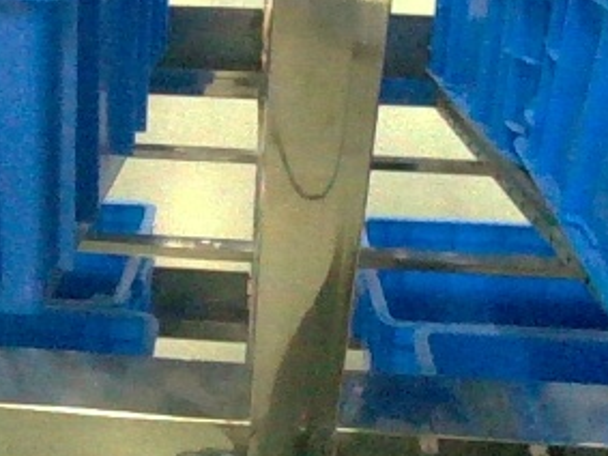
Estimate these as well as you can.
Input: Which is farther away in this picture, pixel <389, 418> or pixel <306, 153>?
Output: pixel <389, 418>
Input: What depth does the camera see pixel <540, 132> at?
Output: about 25.1 inches
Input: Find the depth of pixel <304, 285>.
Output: about 13.8 inches
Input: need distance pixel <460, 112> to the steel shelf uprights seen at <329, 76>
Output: about 24.7 inches
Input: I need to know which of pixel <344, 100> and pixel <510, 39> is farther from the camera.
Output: pixel <510, 39>
